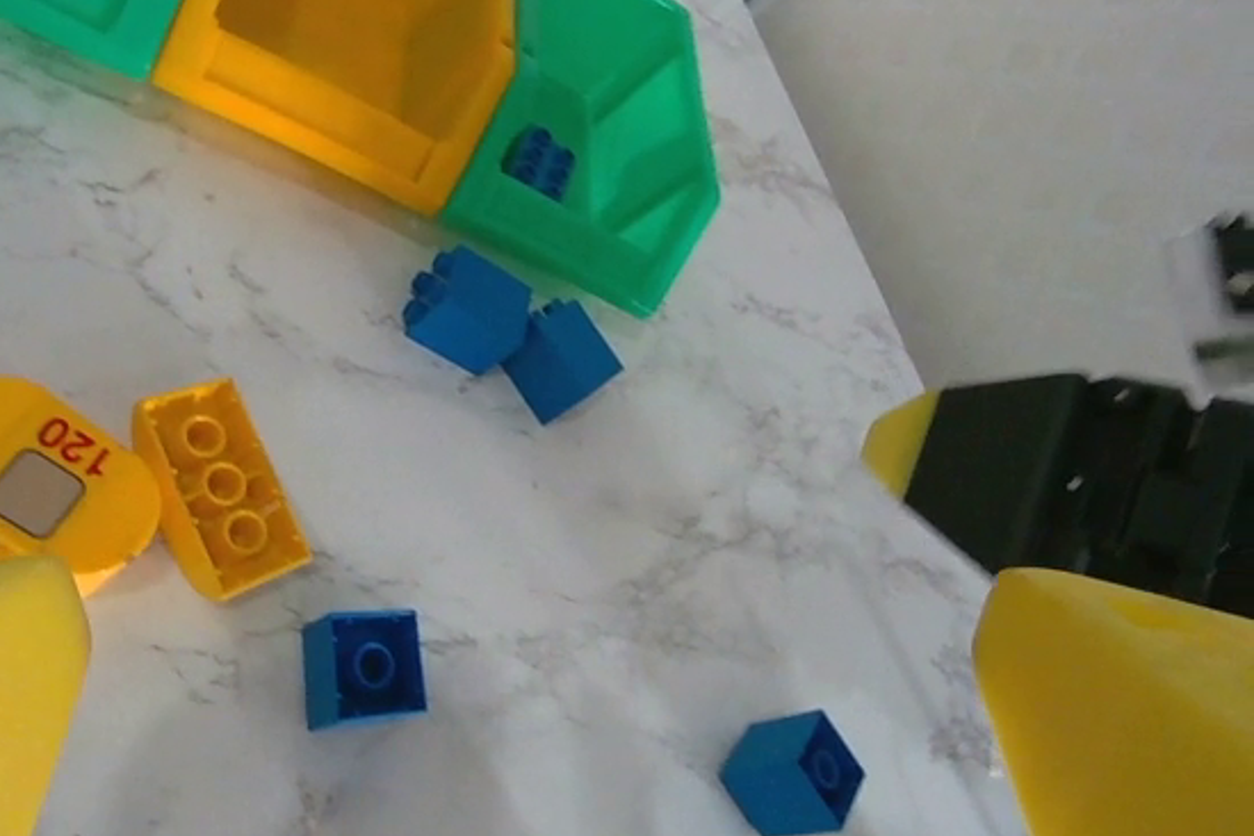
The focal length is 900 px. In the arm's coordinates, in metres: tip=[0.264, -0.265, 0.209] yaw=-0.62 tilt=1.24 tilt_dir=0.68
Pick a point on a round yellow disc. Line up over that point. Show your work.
Round yellow disc: pixel (30, 481)
Going straight down, the gripper lands at: (48, 810)
Error right in the picture ≈ -0.034 m
Error up in the picture ≈ 0.069 m
Picture right, in the arm's axes = (cos(yaw), sin(yaw)) = (cos(-0.62), sin(-0.62)) = (0.814, -0.581)
Picture up, in the arm's axes = (-sin(yaw), cos(yaw)) = (0.581, 0.814)
Move = error right · picture right + error up · picture up = -0.034 · (0.814, -0.581) + 0.069 · (0.581, 0.814) = (0.012, 0.076) m
Goal = tip + move = (0.264, -0.265) + (0.012, 0.076) = (0.276, -0.189) m
Distance to move = √(0.012² + 0.076²) = 0.077 m
Lined up already (within 0.02 m)? 0.077 ≥ 0.02, so no
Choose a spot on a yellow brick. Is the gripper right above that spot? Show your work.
Yellow brick: pixel (222, 486)
Going straight down, the gripper lands at: (48, 810)
Error right in the picture ≈ 0.020 m
Error up in the picture ≈ 0.091 m
Picture right, in the arm's axes = (cos(yaw), sin(yaw)) = (cos(-0.62), sin(-0.62)) = (0.814, -0.581)
Picture up, in the arm's axes = (-sin(yaw), cos(yaw)) = (0.581, 0.814)
Move = error right · picture right + error up · picture up = 0.020 · (0.814, -0.581) + 0.091 · (0.581, 0.814) = (0.069, 0.062) m
Goal = tip + move = (0.264, -0.265) + (0.069, 0.062) = (0.333, -0.203) m
Distance to move = √(0.069² + 0.062²) = 0.093 m
Lined up (within 0.02 m)? 0.093 ≥ 0.02, so no
